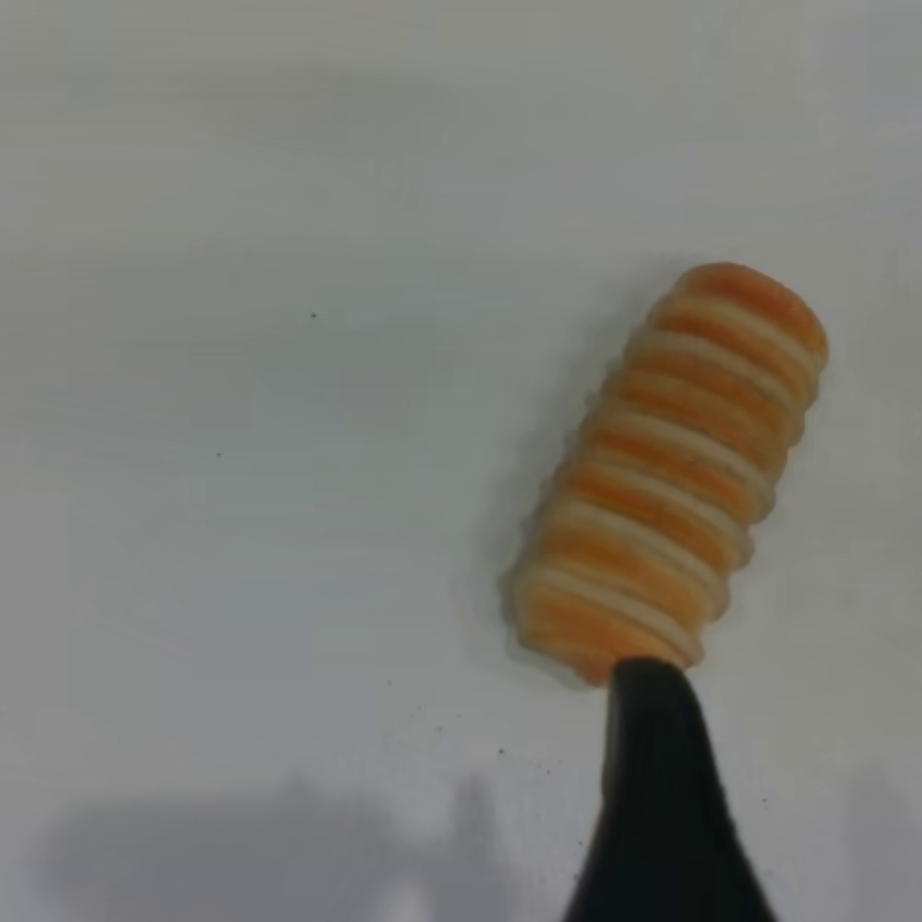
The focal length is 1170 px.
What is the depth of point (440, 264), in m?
0.382
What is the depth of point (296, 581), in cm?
33.9
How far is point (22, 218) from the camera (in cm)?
37.2
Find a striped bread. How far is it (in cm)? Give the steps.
Pixel: (669, 479)
Opposite edges: (579, 672), (768, 279)
Apparent span = √((768 − 579)² + (672 − 279)²) = 436 px
Real span ≈ 11.7 cm
Depth = focal length × real span ÷ apparent span = 1170 × 11.7 ÷ 436 = 31.4 cm
